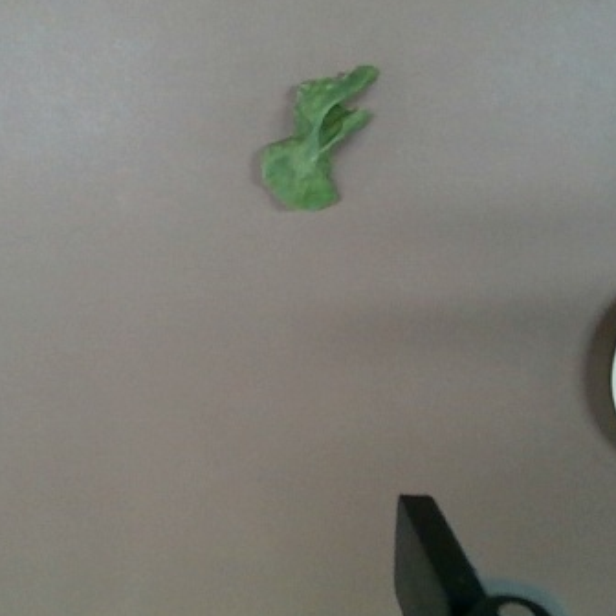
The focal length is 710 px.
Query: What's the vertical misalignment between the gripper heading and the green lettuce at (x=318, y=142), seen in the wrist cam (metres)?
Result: 0.121 up
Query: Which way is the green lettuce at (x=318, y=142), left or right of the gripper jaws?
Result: right
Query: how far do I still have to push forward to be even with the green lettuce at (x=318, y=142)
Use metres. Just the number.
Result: 0.414
